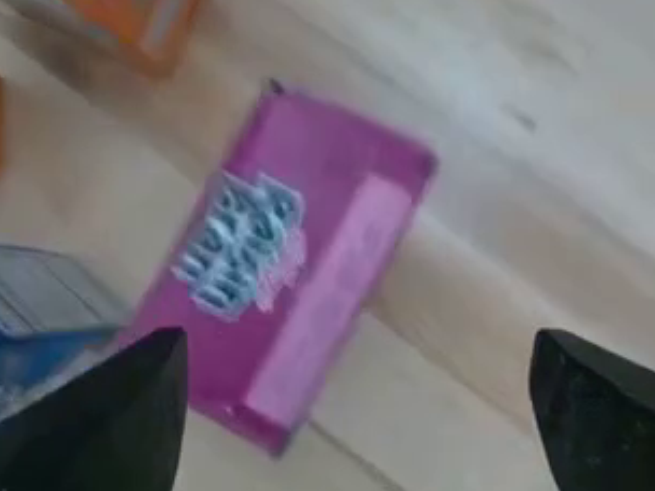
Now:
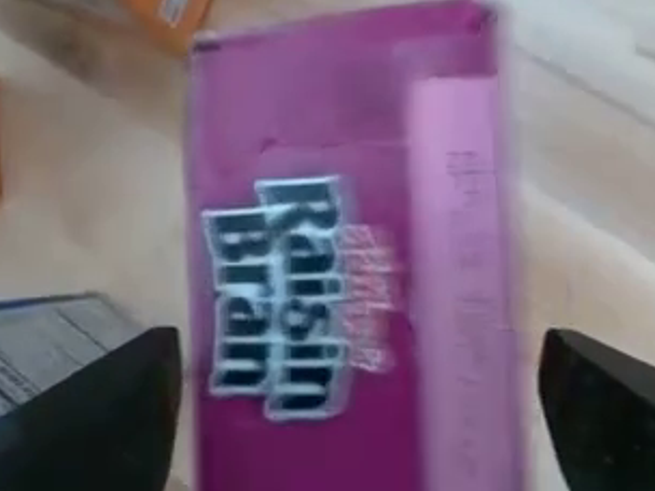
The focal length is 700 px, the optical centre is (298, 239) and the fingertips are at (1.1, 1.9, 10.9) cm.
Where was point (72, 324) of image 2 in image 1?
[52, 273]
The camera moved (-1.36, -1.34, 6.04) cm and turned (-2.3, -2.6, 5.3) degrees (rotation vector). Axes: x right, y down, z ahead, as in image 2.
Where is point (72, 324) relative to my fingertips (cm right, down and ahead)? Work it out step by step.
In image 1: (52, 273)
Lens distortion: small
Corrected for the turn = (52, 273) rotated by (2.3, 2.6, -5.3) degrees = (90, 265)
Shift in y = 265 − 324 = -59 px
Pixels from centre = 265 − 239 = 26 px
Depth = (focal length × move down − pixels from centre × move ahead) ÷ shift = (700 × (-1.34) − 26 × 6.04) ÷ (-59) = (-938 − 157.04) ÷ (-59) = -1095.04 ÷ (-59) = 18.6 cm
Right of the camera = (x − centre x) × depth ÷ focal length = (72 − 298) × 18.6 ÷ 700 = -6.0 cm
Down from the camera = (y − centre y) × depth ÷ focal length = (324 − 239) × 18.6 ÷ 700 = 2.3 cm
Offset = (right, down, depth) − fingertips = (-6.0, 2.3, 18.6) − (1.1, 1.9, 10.9) = (-7.1, 0.4, 7.7) cm
Between the fingers? no
